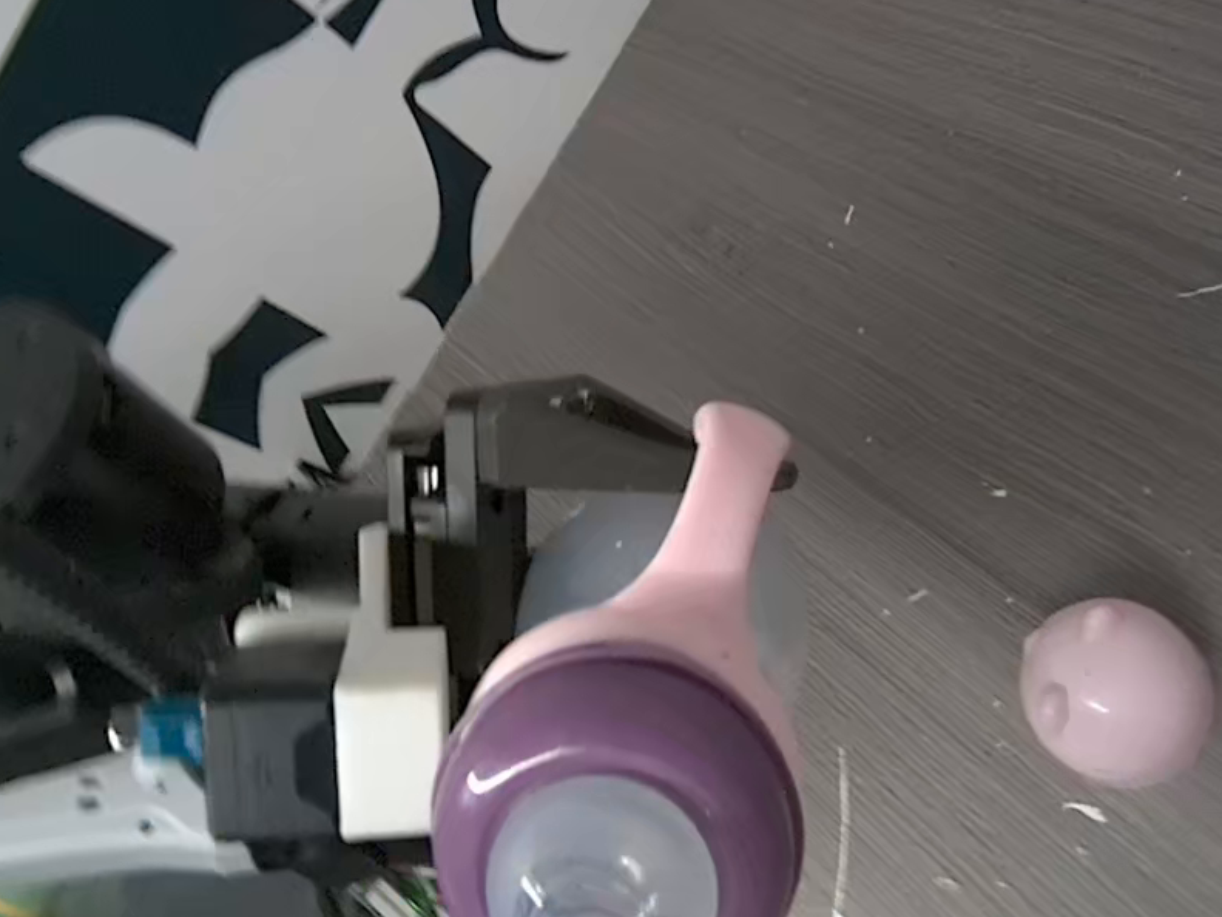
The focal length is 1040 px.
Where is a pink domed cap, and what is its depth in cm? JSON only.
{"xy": [1116, 713], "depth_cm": 37.9}
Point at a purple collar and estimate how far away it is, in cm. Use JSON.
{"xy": [617, 754], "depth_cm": 16.6}
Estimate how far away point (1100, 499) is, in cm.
45.0
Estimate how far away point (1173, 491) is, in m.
0.432
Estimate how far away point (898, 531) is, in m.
0.504
